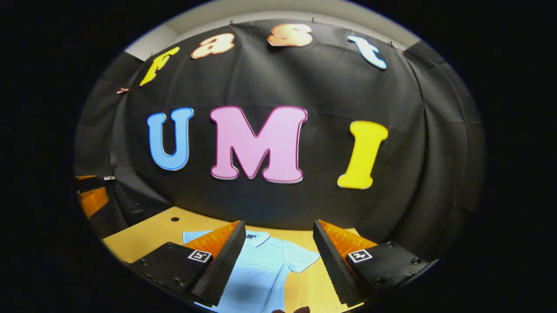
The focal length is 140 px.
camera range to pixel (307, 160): 489 mm
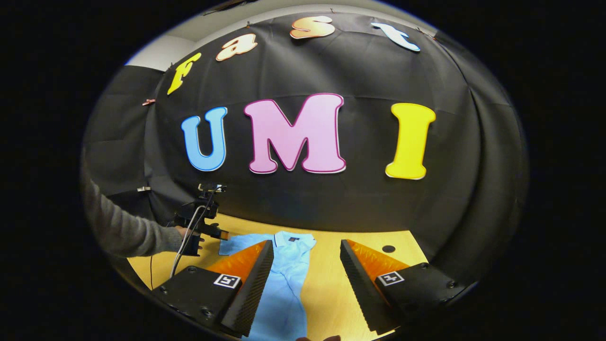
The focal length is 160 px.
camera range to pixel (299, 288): 307 mm
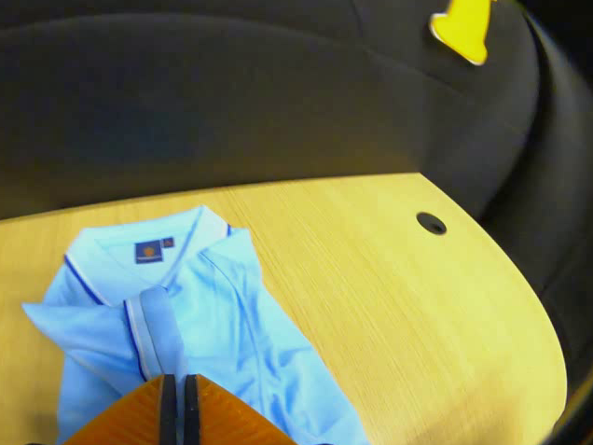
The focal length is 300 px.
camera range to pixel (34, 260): 214 mm
